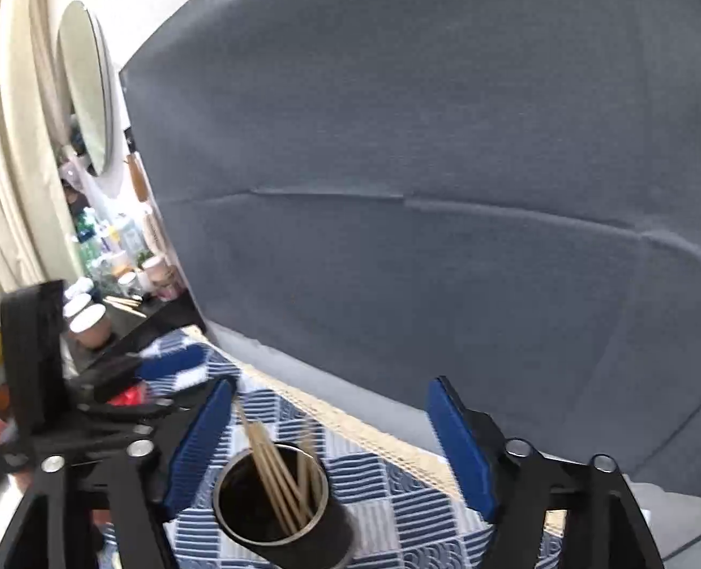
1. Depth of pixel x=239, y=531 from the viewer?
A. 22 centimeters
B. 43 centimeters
A
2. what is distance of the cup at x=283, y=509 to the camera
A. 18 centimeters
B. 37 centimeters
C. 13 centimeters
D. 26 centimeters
D
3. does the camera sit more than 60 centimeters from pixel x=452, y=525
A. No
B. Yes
A
